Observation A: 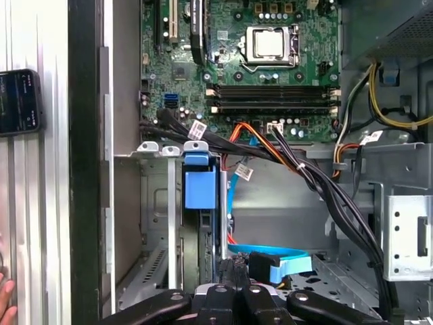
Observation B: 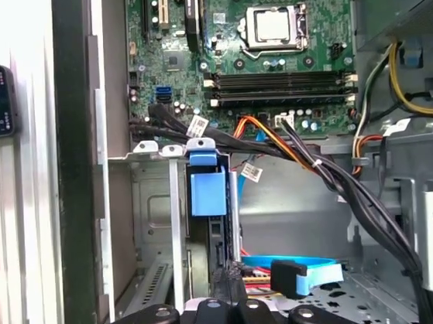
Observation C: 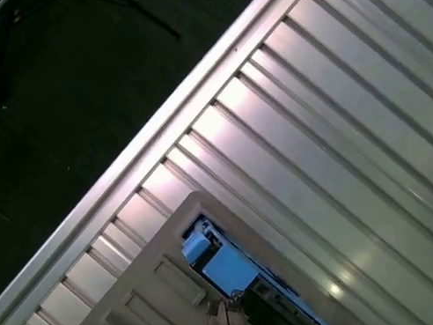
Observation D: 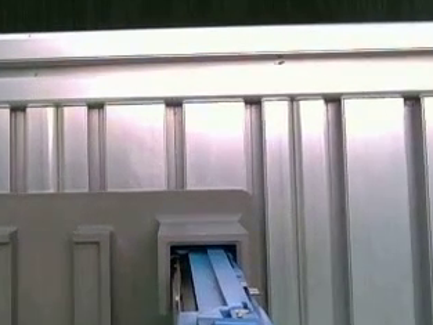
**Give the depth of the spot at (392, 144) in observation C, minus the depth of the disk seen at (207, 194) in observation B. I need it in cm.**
18.0 centimeters

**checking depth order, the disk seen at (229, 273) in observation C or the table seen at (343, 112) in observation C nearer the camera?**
the disk

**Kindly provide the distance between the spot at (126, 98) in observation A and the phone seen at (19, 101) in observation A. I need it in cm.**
16.6 centimeters

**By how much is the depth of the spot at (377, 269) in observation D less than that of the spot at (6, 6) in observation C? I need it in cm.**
66.6 centimeters

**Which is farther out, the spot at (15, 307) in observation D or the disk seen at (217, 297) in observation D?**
the spot at (15, 307) in observation D

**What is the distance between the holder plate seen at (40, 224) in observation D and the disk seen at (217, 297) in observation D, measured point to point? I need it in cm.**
13.5 centimeters

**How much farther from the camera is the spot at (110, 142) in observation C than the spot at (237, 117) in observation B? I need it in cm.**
80.0 centimeters

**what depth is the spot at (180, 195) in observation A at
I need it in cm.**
19.3 centimeters

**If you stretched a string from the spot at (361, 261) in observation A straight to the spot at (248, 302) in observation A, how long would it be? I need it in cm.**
24.2 centimeters

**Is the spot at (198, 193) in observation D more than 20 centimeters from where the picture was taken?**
yes

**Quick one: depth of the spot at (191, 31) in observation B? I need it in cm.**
26.4 centimeters

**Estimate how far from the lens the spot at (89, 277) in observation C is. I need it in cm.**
34.3 centimeters

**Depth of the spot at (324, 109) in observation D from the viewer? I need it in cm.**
27.5 centimeters

